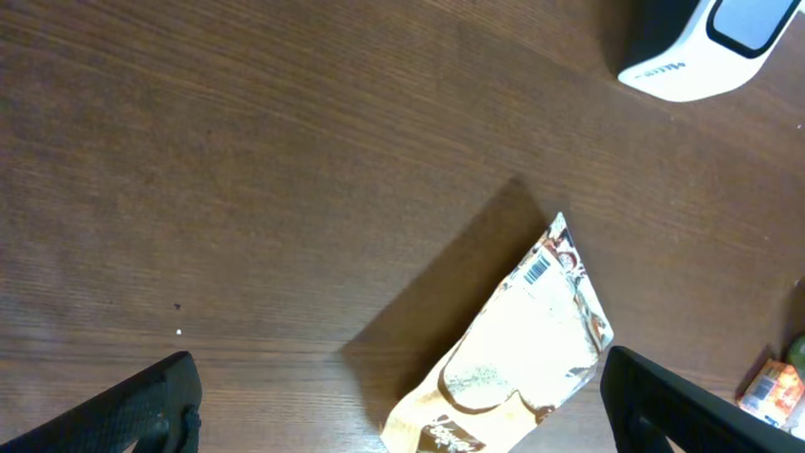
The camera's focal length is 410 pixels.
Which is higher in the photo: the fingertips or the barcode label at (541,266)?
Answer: the barcode label at (541,266)
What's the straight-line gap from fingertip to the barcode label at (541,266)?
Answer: 25.2 cm
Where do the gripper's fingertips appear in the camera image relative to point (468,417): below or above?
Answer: above
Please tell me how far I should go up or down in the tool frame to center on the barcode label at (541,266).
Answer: down 9.7 cm
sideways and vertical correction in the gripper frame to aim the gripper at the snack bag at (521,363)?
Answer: right 9.3 cm, down 16.5 cm
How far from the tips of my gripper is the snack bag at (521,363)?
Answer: 25.5 cm
